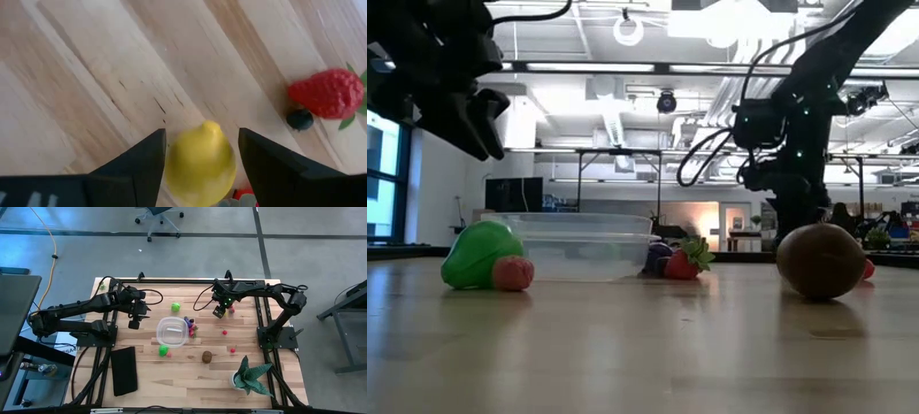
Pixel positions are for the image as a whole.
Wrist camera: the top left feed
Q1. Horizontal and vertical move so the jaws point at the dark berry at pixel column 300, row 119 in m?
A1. Slide 0.07 m right and 0.00 m up.

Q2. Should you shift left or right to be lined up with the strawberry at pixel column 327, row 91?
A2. My answer: right.

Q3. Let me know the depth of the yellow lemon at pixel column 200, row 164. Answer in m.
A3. 0.10 m.

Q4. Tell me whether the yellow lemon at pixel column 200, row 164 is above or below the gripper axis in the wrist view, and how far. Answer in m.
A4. Nudge it 0.01 m down.

